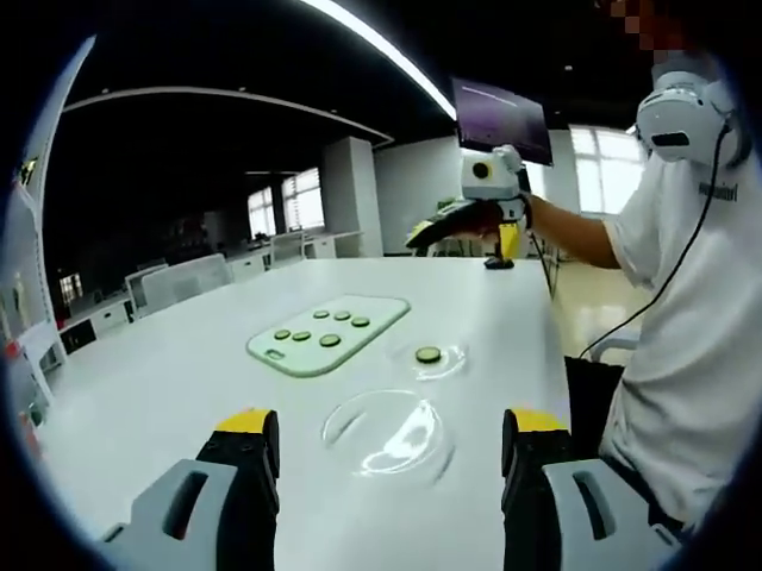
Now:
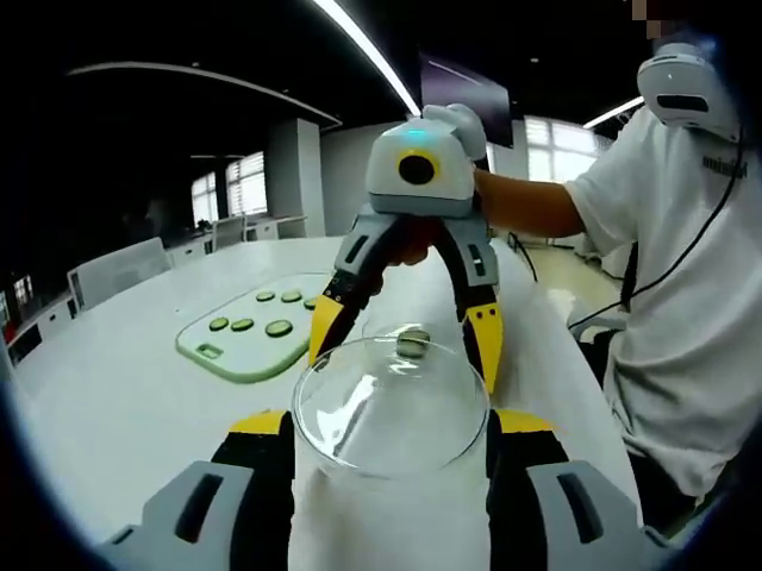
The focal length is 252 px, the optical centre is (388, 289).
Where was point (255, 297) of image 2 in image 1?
[313, 314]
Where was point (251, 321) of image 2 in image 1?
[309, 334]
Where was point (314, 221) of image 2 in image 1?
[371, 236]
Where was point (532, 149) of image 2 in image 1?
[580, 159]
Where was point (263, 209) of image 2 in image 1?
[320, 224]
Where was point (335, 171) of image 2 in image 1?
[389, 187]
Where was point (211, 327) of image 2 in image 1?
[276, 337]
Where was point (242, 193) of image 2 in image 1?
[298, 207]
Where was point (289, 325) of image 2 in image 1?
[338, 338]
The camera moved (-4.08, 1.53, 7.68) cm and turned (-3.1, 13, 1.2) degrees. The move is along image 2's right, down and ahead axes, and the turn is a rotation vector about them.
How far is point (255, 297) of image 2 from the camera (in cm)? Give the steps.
Same point in image 1: (313, 314)
Lens distortion: too large to triangulate
Estimated depth ≈ 36.1 cm
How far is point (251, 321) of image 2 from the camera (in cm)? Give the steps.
Same point in image 1: (309, 334)
Lens distortion: too large to triangulate
Estimated depth ≈ 27.8 cm
